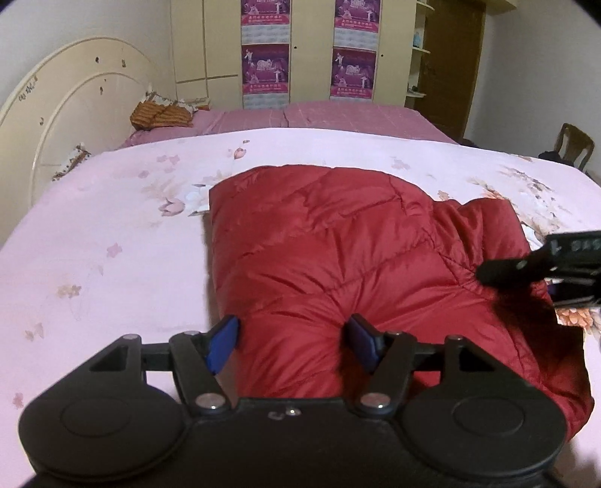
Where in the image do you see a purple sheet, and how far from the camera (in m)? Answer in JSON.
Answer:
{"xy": [318, 116], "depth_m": 1.475}

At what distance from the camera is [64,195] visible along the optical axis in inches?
14.28

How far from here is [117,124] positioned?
1.078m

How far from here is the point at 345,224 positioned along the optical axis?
0.195 m

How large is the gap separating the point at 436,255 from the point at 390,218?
0.140 feet

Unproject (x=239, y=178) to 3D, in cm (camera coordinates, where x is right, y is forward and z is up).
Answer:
(-5.3, 25.6, 7.3)

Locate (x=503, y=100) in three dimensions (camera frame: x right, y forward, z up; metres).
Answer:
(2.307, 2.106, 1.713)

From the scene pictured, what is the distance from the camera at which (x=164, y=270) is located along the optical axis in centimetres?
25.3

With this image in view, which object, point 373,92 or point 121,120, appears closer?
point 121,120

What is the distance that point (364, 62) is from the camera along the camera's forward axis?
1.909 m

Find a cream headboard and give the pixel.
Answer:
(68, 124)

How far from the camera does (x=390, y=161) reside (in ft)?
1.515

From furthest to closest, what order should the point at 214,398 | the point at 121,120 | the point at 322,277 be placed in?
the point at 121,120 → the point at 322,277 → the point at 214,398

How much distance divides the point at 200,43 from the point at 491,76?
121.59 inches

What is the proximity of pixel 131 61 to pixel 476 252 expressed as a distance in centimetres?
173.1

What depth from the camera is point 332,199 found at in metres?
0.212

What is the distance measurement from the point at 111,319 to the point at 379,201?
0.248 metres

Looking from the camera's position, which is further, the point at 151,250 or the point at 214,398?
the point at 151,250

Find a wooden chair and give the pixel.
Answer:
[574, 146]

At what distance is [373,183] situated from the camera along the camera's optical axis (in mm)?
222

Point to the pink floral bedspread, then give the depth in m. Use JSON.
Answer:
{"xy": [113, 243], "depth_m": 0.277}

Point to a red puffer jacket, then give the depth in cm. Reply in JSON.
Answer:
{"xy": [338, 263], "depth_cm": 16.6}
